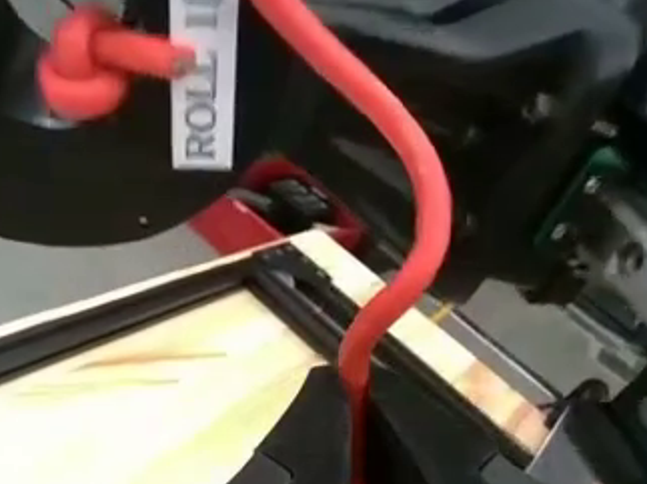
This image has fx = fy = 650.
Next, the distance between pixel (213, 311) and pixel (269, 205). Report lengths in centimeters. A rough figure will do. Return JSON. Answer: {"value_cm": 165}
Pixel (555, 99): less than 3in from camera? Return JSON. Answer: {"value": false}
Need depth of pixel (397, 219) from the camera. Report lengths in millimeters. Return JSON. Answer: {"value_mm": 136}
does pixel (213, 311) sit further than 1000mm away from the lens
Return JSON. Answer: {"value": false}
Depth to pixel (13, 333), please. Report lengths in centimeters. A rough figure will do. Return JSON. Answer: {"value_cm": 39}
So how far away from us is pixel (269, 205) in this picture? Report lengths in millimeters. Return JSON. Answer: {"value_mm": 2170}
